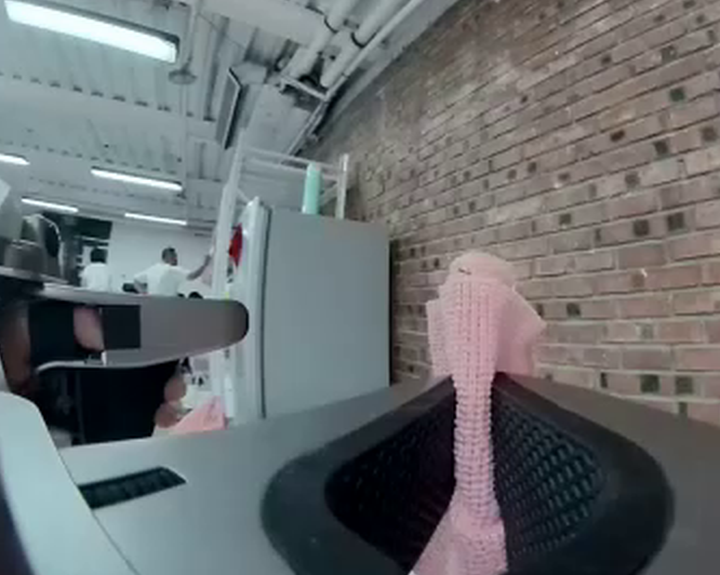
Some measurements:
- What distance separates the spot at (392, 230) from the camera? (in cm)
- 149.4 cm
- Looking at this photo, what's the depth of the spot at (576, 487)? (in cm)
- 5.9 cm
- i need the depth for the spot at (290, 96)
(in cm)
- 211.0 cm
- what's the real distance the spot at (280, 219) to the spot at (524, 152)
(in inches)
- 33.4 in
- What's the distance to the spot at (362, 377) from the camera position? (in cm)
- 131.2 cm
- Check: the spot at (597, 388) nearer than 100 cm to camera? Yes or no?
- yes
